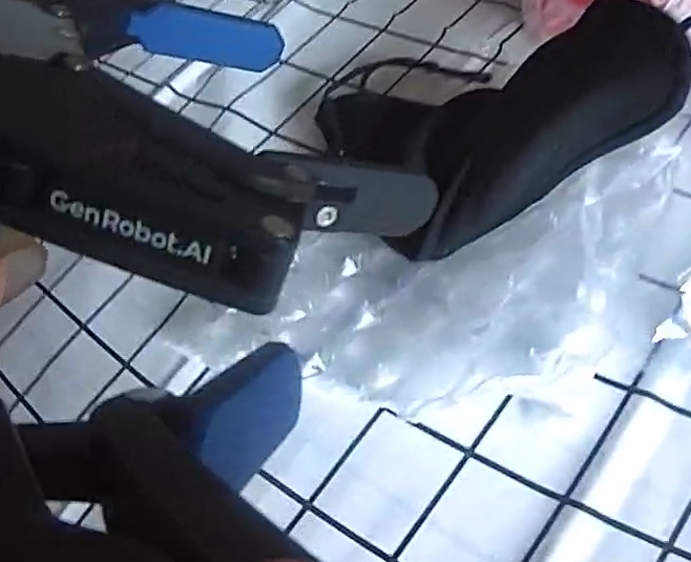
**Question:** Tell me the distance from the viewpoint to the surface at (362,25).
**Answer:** The depth of the surface at (362,25) is 44.8 cm.

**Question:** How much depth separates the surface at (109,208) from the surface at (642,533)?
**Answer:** The extra depth of the surface at (642,533) over the surface at (109,208) is 7.9 cm.

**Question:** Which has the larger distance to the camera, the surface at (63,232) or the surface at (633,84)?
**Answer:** Between the surface at (63,232) and the surface at (633,84), the object deeper in the scene is the surface at (633,84).

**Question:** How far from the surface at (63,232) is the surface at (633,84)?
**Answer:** The surface at (633,84) and the surface at (63,232) sit about 17.6 cm from each other.

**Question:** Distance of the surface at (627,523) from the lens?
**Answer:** Looking through the camera, the surface at (627,523) is about 23.4 cm away.

